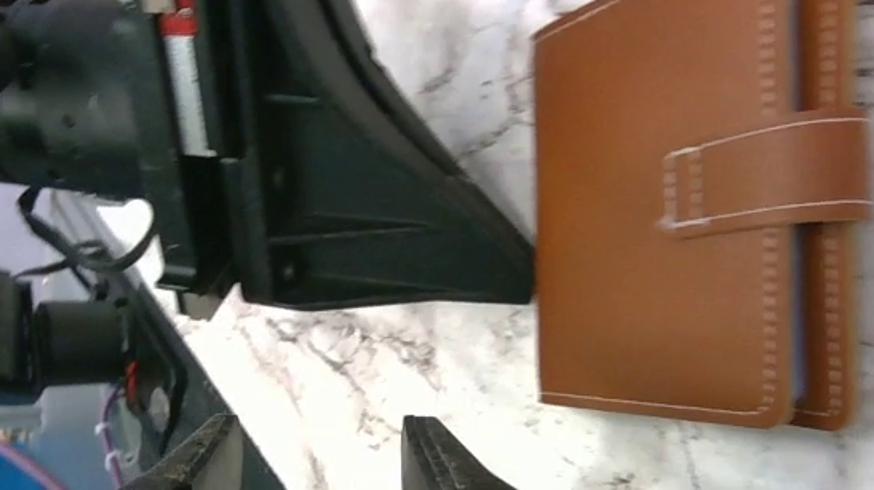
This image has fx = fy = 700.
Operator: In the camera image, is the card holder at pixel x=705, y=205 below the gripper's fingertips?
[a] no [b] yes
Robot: a
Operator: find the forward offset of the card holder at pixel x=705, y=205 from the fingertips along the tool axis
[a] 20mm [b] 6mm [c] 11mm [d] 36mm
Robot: d
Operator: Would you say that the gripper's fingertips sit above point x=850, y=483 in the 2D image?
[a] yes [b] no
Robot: a
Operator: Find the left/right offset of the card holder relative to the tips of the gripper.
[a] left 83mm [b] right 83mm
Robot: b
